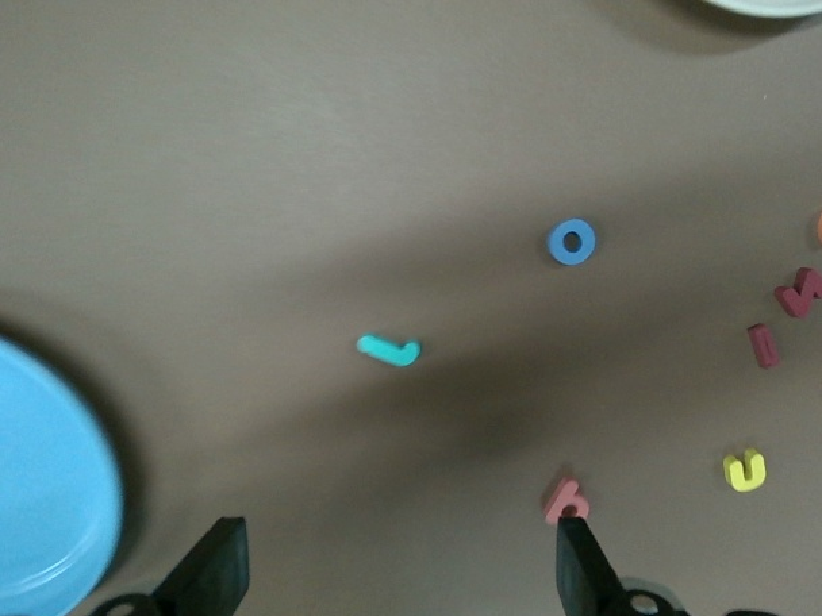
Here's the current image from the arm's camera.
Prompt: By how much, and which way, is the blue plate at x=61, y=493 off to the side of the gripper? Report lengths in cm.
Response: left: 20.2 centimeters

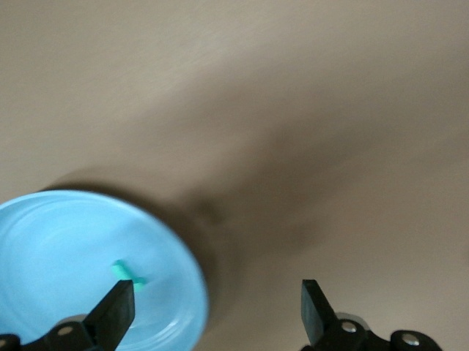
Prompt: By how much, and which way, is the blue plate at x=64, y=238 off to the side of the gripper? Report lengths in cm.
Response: left: 13.3 centimeters

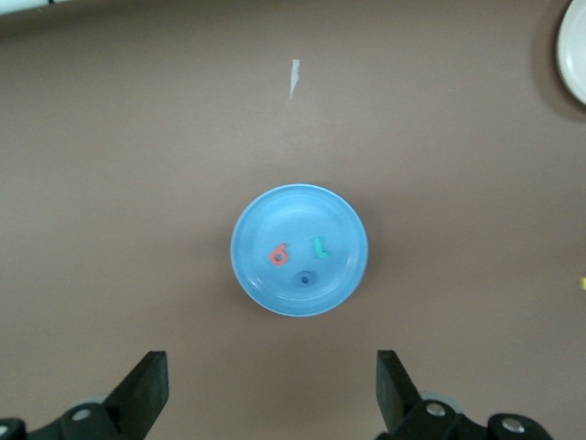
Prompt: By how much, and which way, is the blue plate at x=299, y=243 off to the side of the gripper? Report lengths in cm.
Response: right: 1.6 centimeters

